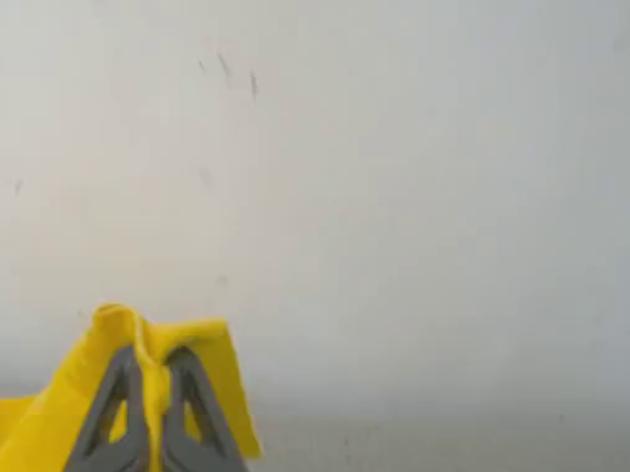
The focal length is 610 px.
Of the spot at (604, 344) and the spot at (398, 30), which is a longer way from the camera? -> The spot at (604, 344)
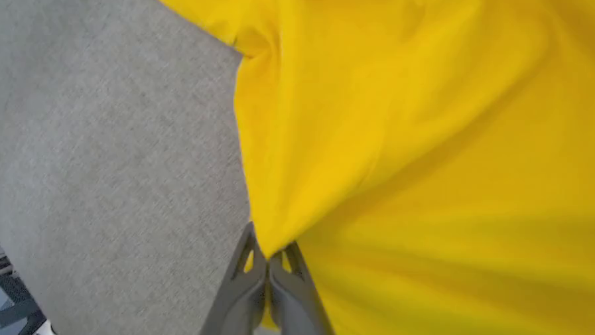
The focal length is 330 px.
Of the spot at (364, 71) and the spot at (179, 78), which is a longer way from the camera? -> The spot at (179, 78)
